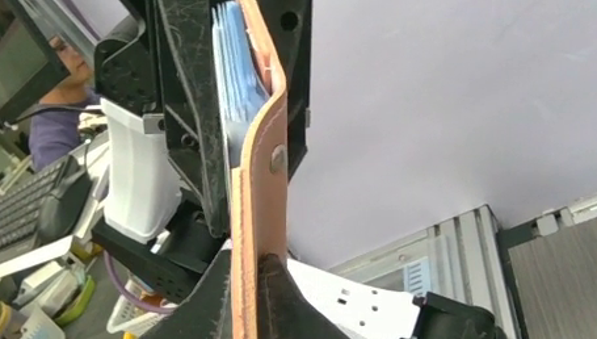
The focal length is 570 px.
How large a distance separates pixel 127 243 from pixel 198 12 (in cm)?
33.3

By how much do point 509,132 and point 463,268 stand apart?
7.09 inches

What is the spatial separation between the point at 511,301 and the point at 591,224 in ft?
0.419

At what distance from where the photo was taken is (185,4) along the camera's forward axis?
211 mm

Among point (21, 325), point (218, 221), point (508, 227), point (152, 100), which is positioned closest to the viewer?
point (218, 221)

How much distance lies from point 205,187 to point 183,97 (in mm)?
55

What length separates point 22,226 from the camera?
711 mm

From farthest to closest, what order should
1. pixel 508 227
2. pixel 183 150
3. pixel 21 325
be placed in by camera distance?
pixel 21 325 > pixel 508 227 > pixel 183 150

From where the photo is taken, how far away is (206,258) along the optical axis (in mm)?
509

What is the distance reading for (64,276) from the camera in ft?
12.186

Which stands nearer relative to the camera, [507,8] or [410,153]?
[507,8]

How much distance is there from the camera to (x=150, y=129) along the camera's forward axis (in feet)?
1.256

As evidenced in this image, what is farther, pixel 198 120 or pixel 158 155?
pixel 158 155

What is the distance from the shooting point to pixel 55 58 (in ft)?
1.841

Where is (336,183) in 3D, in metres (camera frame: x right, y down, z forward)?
(0.052, 0.020, 0.810)

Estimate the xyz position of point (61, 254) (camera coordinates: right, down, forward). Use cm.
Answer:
(-25.7, 9.1, 59.2)

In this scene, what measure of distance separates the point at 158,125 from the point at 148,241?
0.148m

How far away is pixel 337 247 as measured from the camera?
0.883 meters

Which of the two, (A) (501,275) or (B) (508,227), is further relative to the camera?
(B) (508,227)

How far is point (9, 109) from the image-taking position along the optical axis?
737mm

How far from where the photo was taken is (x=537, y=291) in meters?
0.637

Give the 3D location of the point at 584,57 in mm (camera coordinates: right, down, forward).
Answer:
(319, -125, 663)

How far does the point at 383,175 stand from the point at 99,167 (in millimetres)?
377
